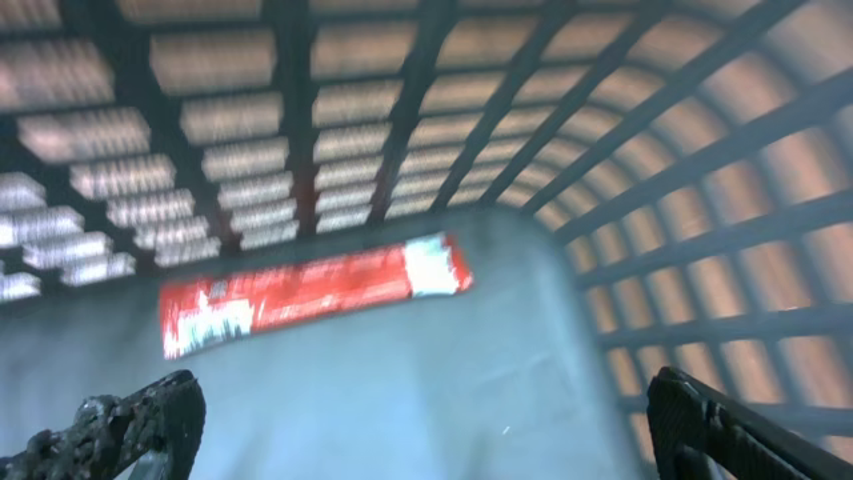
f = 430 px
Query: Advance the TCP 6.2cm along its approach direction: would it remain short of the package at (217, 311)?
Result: yes
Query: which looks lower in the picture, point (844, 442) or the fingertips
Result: point (844, 442)
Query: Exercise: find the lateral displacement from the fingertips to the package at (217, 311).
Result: left 104mm
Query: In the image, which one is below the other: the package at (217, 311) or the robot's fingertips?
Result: the robot's fingertips
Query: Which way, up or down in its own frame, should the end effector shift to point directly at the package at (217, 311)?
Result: down
